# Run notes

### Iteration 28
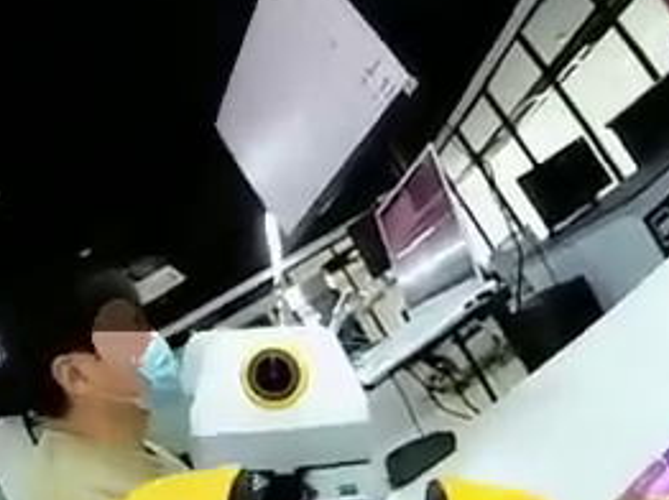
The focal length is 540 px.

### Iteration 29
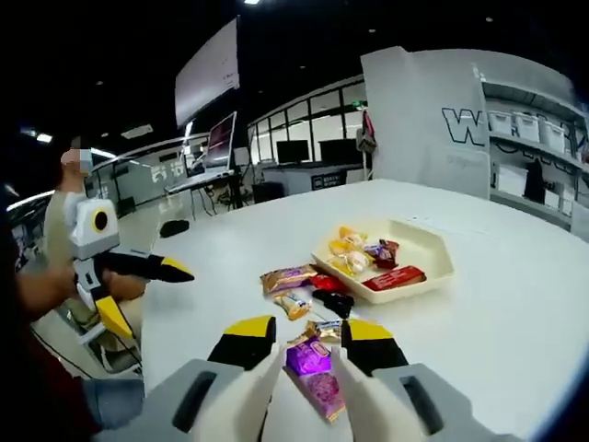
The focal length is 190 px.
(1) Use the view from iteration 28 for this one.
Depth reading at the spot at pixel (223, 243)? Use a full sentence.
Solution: The spot at pixel (223, 243) appears at a camera distance of 5.29 m.
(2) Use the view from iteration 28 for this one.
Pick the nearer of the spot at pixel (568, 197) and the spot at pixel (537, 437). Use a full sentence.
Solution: Of the spot at pixel (568, 197) and the spot at pixel (537, 437), the shallower in depth is the spot at pixel (537, 437).
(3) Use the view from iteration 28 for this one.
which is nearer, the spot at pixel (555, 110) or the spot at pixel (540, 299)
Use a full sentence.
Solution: Between the spot at pixel (555, 110) and the spot at pixel (540, 299), the one more in the foreground is the spot at pixel (540, 299).
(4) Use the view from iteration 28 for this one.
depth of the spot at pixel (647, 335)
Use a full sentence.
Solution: From the lens, the spot at pixel (647, 335) is about 0.53 m away.
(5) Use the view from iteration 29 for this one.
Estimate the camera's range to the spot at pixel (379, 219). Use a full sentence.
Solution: From the lens, the spot at pixel (379, 219) is about 0.37 m away.
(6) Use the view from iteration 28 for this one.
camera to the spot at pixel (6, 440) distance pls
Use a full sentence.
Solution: Relative to the camera, the spot at pixel (6, 440) sits at a depth of 4.61 m.
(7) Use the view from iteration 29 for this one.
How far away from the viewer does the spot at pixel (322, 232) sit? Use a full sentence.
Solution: The photo places the spot at pixel (322, 232) at a depth of 0.42 m.
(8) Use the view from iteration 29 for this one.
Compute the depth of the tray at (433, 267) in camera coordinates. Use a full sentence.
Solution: In camera coordinates, the tray at (433, 267) has a depth of 0.25 m.
